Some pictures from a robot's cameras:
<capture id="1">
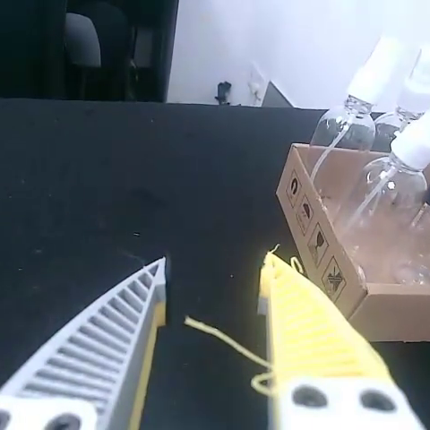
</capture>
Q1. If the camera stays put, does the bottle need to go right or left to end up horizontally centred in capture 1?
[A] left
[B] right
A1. [A] left

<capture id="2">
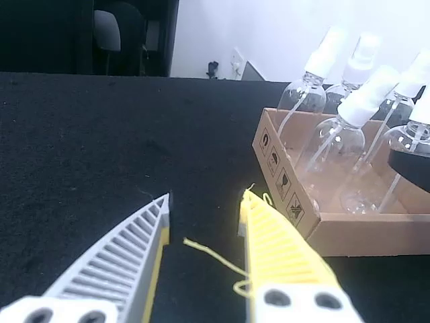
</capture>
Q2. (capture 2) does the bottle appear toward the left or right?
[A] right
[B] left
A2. [A] right

